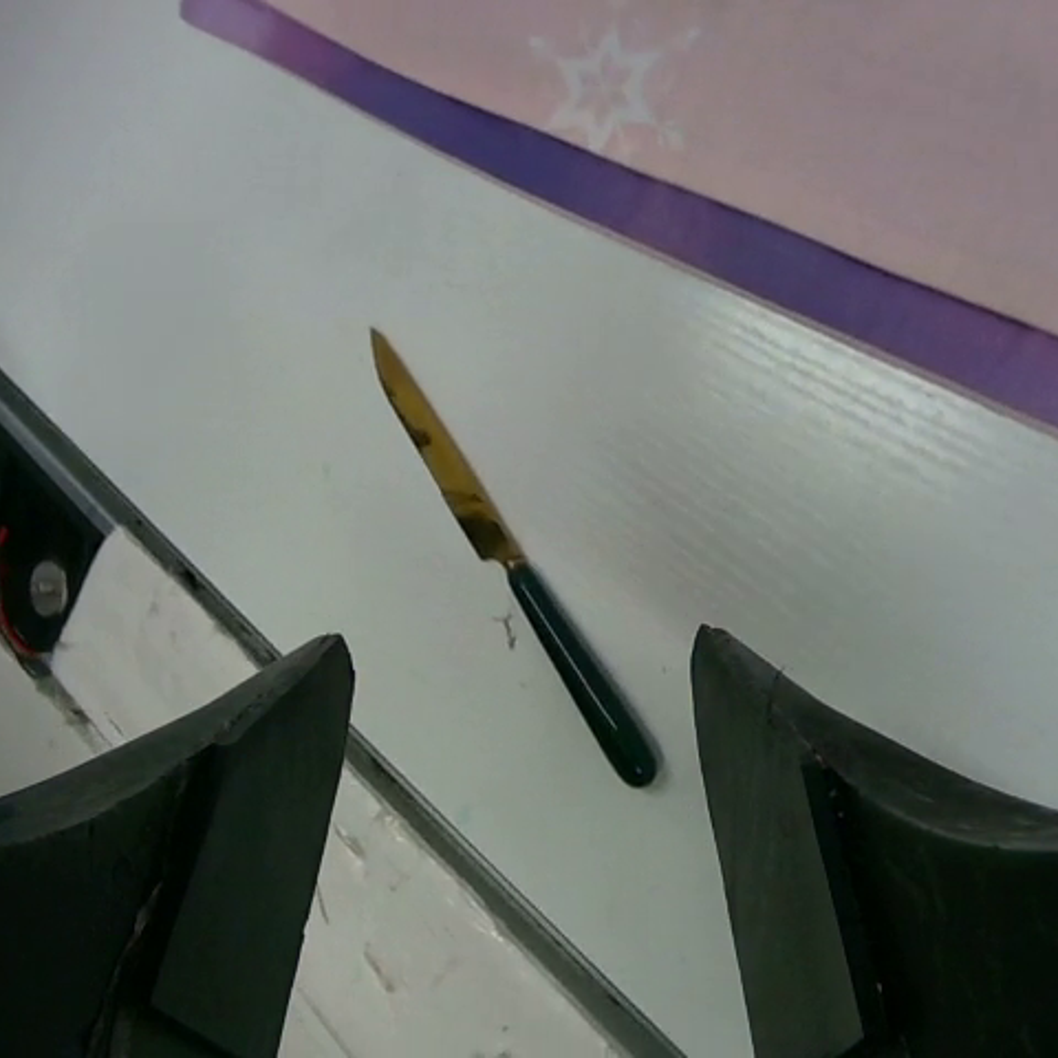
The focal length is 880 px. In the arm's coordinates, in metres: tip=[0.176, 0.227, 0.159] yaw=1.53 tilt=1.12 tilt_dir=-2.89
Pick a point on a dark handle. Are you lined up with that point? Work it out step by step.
Dark handle: at (587, 682)
Going straight down, the gripper lands at: (754, 658)
Error right in the picture ~ -0.053 m
Error up in the picture ~ -0.006 m
Picture right, in the arm's axes = (cos(yaw), sin(yaw)) = (cos(1.53), sin(1.53)) = (0.041, 0.999)
Picture up, in the arm's axes = (-sin(yaw), cos(yaw)) = (-0.999, 0.041)
Move = error right * picture right + error up * picture up = -0.053 * (0.041, 0.999) + (-0.006) * (-0.999, 0.041) = (0.004, -0.053) m
Target = tip + move = (0.176, 0.227) + (0.004, -0.053) = (0.180, 0.174) m
Length of the move = sqrt(0.004**2 + (-0.053)**2) = 0.053 m
Lined up (within 0.02 m)? 0.053 >= 0.02, so no
